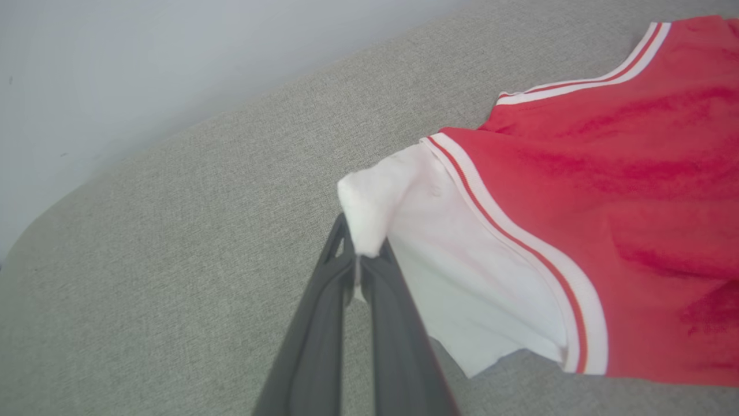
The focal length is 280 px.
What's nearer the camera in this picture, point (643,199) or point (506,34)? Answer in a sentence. That's point (643,199).
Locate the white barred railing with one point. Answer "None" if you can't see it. None
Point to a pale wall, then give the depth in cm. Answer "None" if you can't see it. (173,58), 33.7 centimetres
